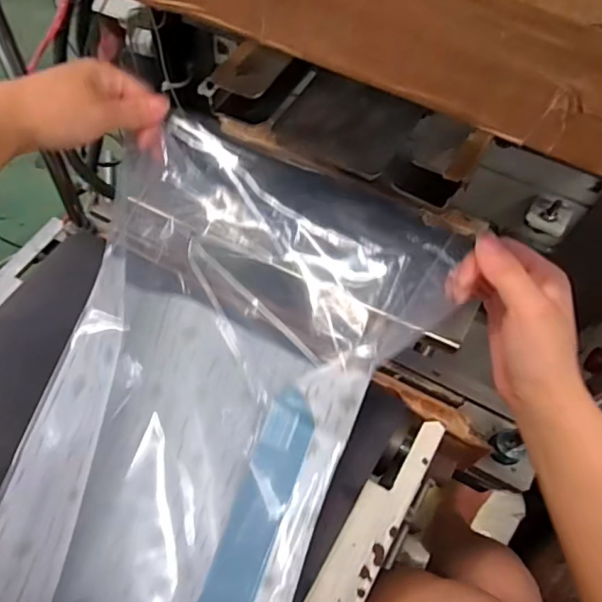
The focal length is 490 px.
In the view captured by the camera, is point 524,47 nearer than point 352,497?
Yes

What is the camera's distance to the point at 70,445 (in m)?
0.288

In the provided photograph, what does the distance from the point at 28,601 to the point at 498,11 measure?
38.2 cm

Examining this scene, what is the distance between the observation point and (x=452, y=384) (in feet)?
1.923

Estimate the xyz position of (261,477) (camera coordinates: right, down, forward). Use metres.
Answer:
(-0.030, 0.127, 0.324)

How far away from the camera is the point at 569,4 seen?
214 millimetres

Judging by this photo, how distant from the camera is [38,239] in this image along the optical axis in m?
0.463

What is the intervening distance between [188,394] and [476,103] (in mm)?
249

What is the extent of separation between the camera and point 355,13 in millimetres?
250

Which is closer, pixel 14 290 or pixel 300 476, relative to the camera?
pixel 300 476

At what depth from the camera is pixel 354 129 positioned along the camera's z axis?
1.449 ft

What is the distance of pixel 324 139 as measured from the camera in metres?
0.452

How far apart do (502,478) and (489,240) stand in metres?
0.278

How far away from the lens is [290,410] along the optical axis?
1.135ft

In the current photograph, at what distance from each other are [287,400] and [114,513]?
0.153 meters

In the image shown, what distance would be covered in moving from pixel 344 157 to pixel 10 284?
320 mm

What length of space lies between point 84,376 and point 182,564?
142 mm

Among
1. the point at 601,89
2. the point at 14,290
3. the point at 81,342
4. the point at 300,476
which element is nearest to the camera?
the point at 601,89

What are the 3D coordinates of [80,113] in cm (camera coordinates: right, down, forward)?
(-15.5, -12.3, 34.8)

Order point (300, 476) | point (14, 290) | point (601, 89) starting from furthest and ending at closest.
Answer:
point (14, 290), point (300, 476), point (601, 89)

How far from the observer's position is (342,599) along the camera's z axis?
314 mm

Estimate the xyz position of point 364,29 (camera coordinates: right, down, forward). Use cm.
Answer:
(2.5, -11.7, 25.2)

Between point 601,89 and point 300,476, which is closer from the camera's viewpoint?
point 601,89
